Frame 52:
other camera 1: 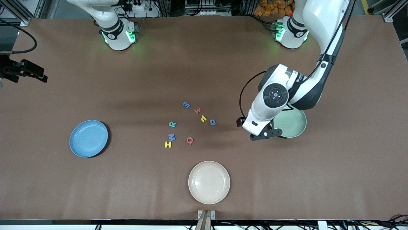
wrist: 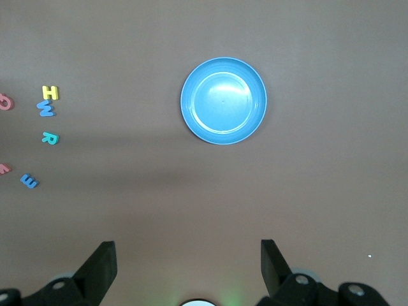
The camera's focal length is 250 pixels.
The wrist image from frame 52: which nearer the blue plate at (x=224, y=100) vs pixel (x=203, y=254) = blue plate at (x=224, y=100)
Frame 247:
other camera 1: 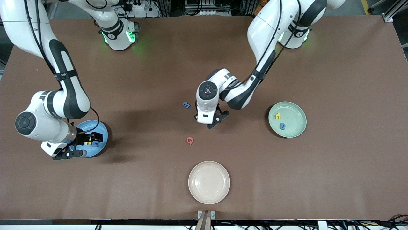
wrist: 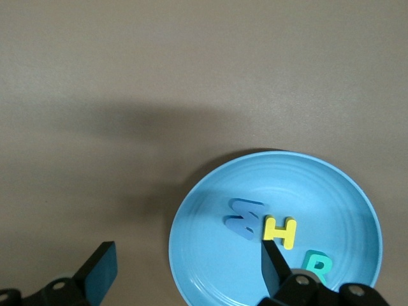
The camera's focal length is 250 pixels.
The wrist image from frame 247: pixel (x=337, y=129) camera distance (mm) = 235
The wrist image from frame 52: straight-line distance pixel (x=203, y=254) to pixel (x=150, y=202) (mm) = 205
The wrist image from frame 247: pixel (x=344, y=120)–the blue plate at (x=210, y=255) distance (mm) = 187
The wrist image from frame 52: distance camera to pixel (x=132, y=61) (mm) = 569
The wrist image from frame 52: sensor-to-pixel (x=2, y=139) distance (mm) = 607
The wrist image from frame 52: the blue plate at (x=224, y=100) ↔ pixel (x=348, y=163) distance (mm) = 354
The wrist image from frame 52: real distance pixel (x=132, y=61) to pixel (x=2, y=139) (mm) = 383
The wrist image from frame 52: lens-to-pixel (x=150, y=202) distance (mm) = 641
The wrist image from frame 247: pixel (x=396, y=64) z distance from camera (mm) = 224
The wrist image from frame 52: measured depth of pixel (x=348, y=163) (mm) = 620
